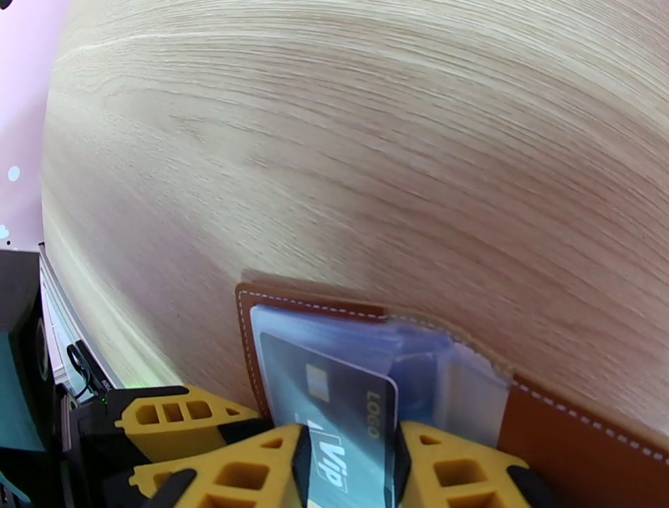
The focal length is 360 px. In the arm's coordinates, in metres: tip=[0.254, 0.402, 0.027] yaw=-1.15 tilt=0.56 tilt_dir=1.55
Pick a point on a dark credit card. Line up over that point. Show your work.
Dark credit card: pixel (351, 410)
Going straight down, the gripper lands at: (362, 428)
Offset right in the picture: about -0.004 m
Offset up in the picture: about 0.005 m
Picture right, in the arm's axes = (cos(yaw), sin(yaw)) = (cos(-1.15), sin(-1.15)) = (0.408, -0.913)
Picture up, in the arm's axes = (-sin(yaw), cos(yaw)) = (0.913, 0.408)
Move = offset right * picture right + offset up * picture up = -0.004 * (0.408, -0.913) + 0.005 * (0.913, 0.408) = (0.003, 0.006) m
Target = tip + move = (0.254, 0.402) + (0.003, 0.006) = (0.257, 0.408) m
Length of the move = sqrt(0.003^2 + 0.006^2) = 0.007 m
Already lined up (within 0.02 m)? 0.007 < 0.02, so yes
